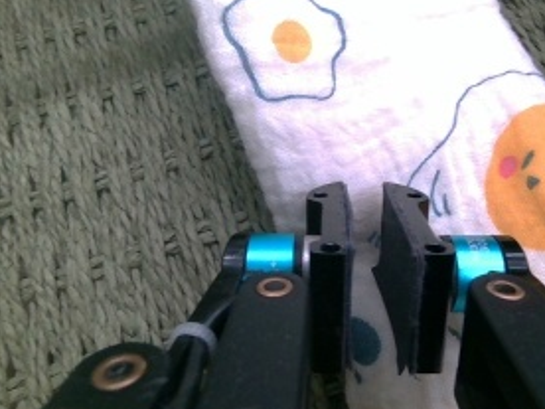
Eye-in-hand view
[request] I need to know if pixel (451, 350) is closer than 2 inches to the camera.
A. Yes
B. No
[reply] B
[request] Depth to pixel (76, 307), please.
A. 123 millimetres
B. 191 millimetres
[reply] A
